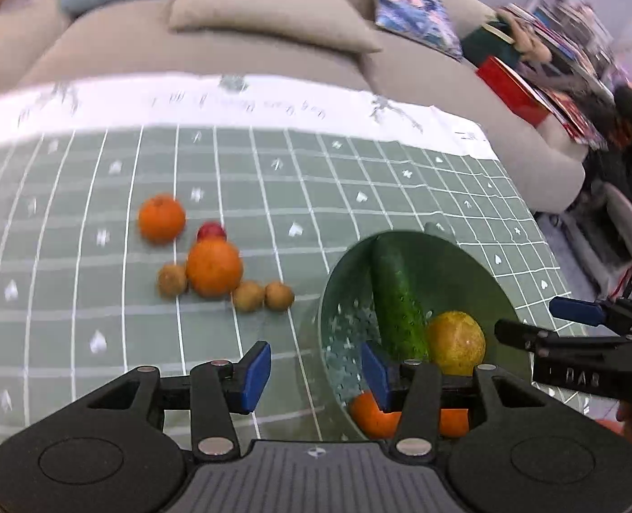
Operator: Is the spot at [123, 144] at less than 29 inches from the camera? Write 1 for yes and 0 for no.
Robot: 1
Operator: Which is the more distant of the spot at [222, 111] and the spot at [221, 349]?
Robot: The spot at [222, 111].
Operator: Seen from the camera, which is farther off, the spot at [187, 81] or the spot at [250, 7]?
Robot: The spot at [250, 7].
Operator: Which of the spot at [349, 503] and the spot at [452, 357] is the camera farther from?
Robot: The spot at [452, 357].
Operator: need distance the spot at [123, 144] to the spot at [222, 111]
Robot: 5.7 inches.
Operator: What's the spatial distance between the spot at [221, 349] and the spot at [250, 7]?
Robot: 25.0 inches.
